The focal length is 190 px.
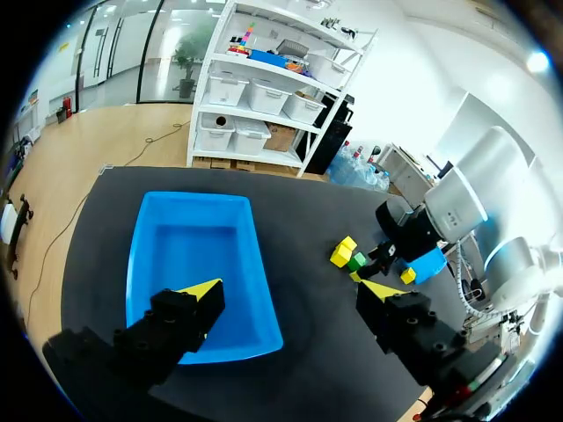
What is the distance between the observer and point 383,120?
6.897 feet

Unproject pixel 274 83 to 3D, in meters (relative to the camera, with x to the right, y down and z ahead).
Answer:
(-0.143, -1.173, 1.353)

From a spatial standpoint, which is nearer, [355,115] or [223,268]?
[223,268]

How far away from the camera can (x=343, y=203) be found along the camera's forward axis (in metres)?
0.535

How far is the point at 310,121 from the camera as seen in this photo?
148.8 centimetres

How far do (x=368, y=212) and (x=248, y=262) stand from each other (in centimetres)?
44.9

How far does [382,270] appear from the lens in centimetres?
28.9

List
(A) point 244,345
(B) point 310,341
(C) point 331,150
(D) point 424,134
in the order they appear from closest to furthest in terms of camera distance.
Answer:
(A) point 244,345 → (B) point 310,341 → (C) point 331,150 → (D) point 424,134

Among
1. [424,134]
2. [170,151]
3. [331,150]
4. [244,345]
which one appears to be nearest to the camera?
[244,345]

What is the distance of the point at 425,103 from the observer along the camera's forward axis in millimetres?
1904

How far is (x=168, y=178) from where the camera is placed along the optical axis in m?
0.336

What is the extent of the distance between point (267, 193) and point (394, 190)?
115.29 inches

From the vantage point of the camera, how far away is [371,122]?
2.097 metres

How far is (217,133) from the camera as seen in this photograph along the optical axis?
50.56 inches

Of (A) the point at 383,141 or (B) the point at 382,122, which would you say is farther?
(A) the point at 383,141

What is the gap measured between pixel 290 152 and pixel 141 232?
6.043 ft

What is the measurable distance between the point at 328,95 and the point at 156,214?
6.328 feet

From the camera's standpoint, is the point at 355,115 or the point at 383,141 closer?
the point at 355,115

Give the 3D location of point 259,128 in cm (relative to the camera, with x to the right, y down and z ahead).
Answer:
(-26.6, -74.2, 145.8)

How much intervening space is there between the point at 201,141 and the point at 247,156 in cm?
44.0

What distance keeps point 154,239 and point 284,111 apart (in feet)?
5.196

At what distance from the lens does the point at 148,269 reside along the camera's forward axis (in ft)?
0.653

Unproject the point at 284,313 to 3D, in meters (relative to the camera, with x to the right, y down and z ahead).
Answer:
(-0.008, 0.153, 0.259)
